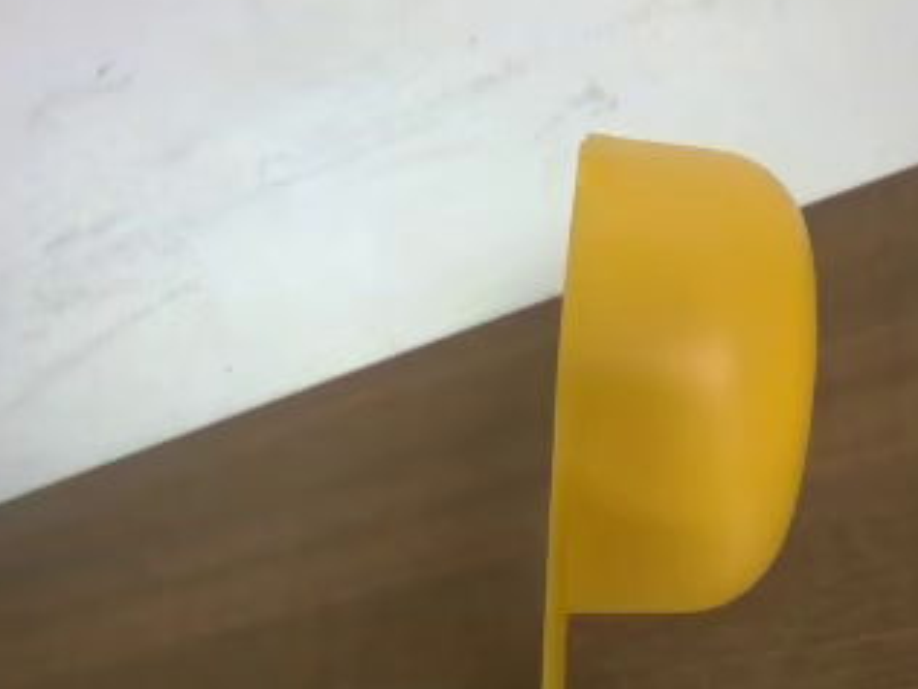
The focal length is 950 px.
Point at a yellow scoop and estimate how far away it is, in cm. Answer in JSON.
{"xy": [687, 300], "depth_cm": 10.1}
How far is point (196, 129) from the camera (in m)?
0.412
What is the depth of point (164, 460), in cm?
59.3
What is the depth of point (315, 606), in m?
0.468
